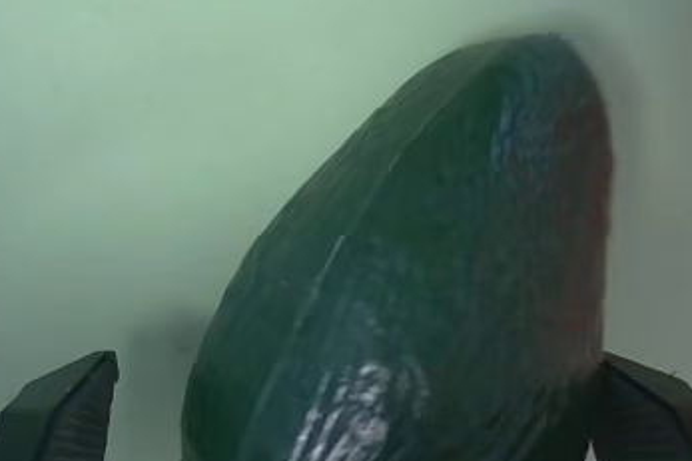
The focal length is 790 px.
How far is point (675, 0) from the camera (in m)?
0.13
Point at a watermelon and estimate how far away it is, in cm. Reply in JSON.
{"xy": [397, 370], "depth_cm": 9.8}
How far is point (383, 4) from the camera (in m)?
0.13
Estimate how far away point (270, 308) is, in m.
0.11
